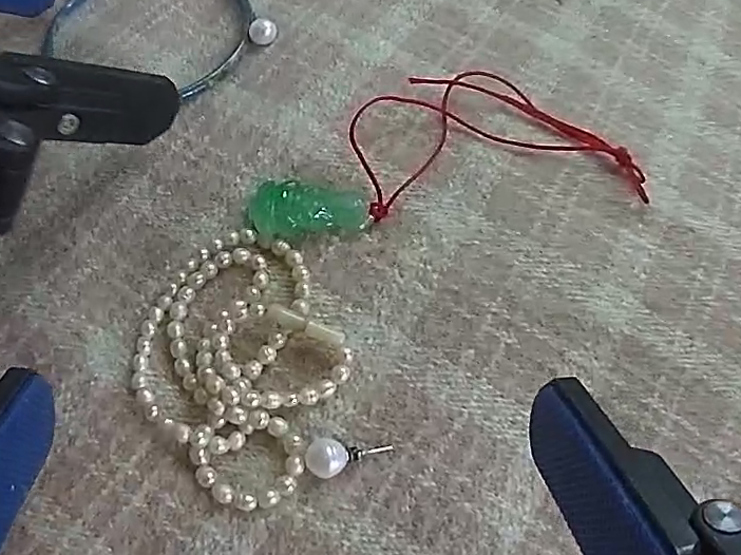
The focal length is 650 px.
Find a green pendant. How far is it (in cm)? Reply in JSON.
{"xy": [306, 209], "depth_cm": 16.5}
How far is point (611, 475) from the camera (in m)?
0.079
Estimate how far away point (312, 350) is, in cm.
14.7
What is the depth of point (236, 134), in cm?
18.1
